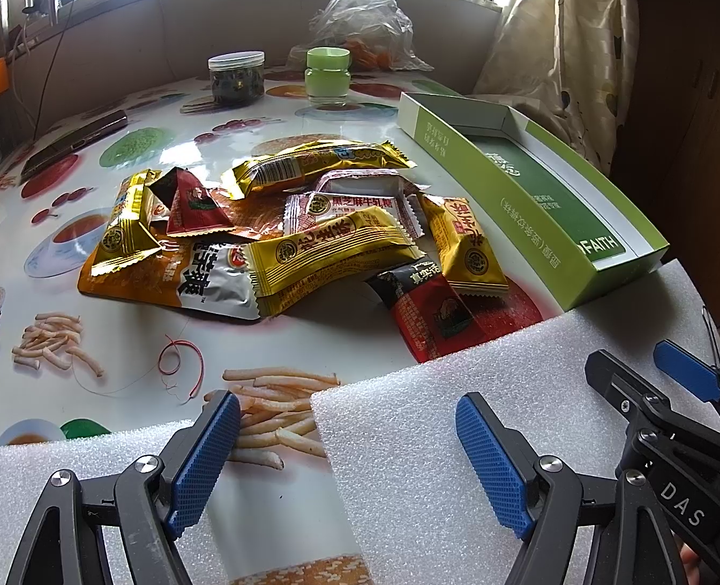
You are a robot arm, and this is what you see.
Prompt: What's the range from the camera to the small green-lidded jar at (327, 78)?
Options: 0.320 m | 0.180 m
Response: 0.320 m

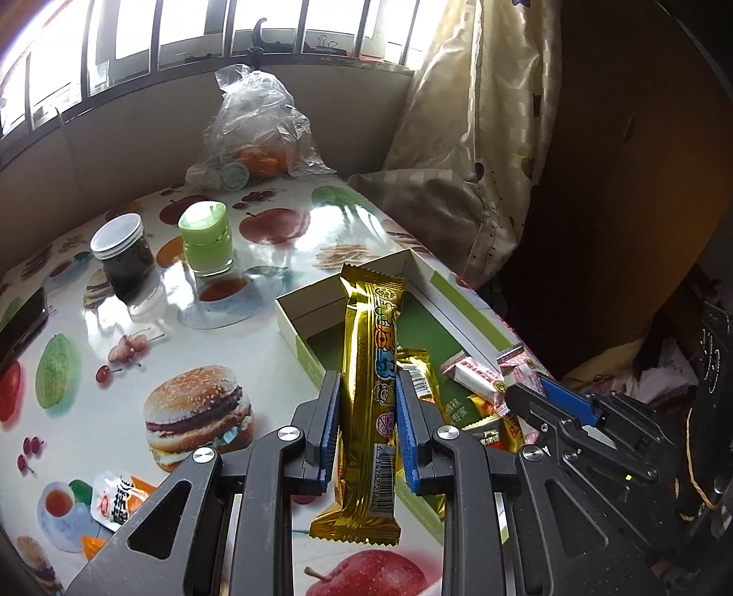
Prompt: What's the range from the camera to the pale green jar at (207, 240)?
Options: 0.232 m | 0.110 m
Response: 0.232 m

